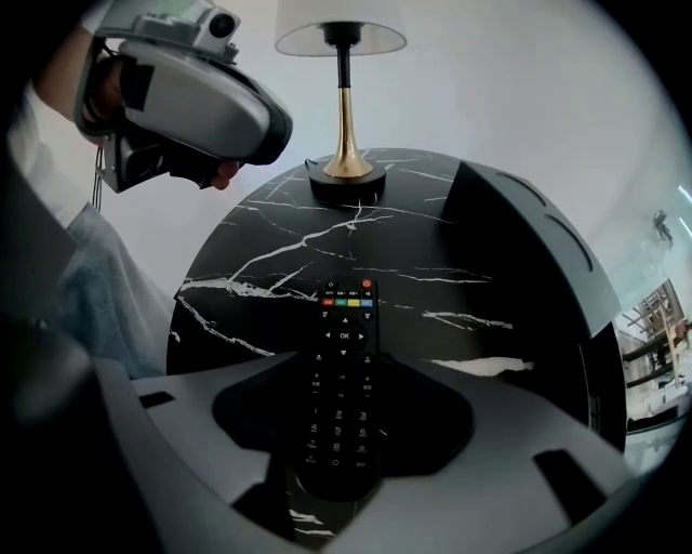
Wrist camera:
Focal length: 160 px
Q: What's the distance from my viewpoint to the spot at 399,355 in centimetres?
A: 11.4
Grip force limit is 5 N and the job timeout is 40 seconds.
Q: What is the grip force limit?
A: The grip force limit is 5 N.
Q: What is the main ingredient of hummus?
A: Chickpeas
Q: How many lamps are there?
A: There is one lamp.
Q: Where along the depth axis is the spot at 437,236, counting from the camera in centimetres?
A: 17.9
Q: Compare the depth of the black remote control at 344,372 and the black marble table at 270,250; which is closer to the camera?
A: black remote control
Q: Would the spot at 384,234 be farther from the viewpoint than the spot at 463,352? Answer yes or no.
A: yes
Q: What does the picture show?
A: A black remote control lies between gripper jaws on a black marble-patterned table with a lamp on it.
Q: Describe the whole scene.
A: A wide-angle view shows a round black table with white veins, holding a remote control and a lamp with a gold and black stem. On the left, a person in jeans holds a grey handheld device. The wall behind is pale, and some furniture is partly visible at the right edge.
